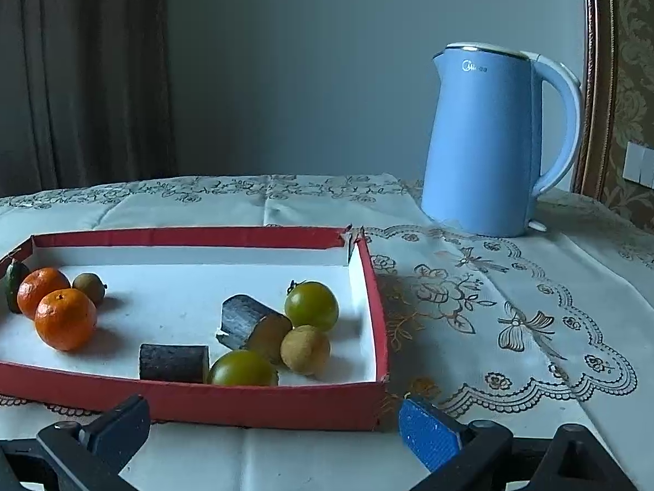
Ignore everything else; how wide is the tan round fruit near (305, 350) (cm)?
2.8 cm
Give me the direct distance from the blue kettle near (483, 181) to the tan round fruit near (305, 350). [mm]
344 mm
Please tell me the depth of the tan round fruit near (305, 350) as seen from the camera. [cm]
23.3 cm
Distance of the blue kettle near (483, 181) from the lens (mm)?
428 mm
